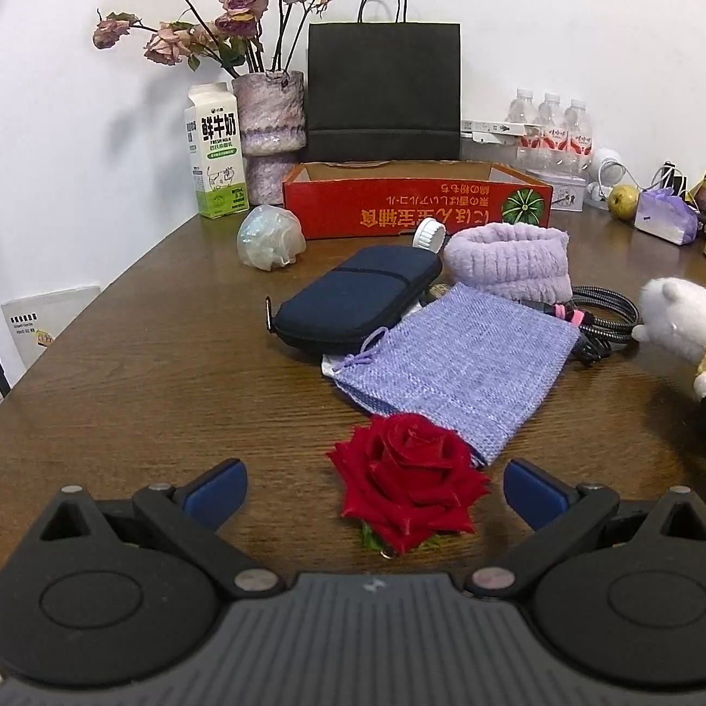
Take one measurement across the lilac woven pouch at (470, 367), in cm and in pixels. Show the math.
Physical span ≈ 9.4 cm
Opposite edges: (389, 331), (542, 399)
Apparent span = √((542 − 389)² + (399 − 331)²) = 167 px
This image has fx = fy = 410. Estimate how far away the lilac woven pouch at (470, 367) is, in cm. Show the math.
Depth = focal length × physical span / apparent span = 410 × 9.4 / 167 = 23.1 cm
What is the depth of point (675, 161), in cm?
69.5
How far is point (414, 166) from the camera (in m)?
0.616
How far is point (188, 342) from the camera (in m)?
0.274
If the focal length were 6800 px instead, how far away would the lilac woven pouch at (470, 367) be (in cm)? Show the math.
Depth = focal length × physical span / apparent span = 6800 × 9.4 / 167 = 382.8 cm
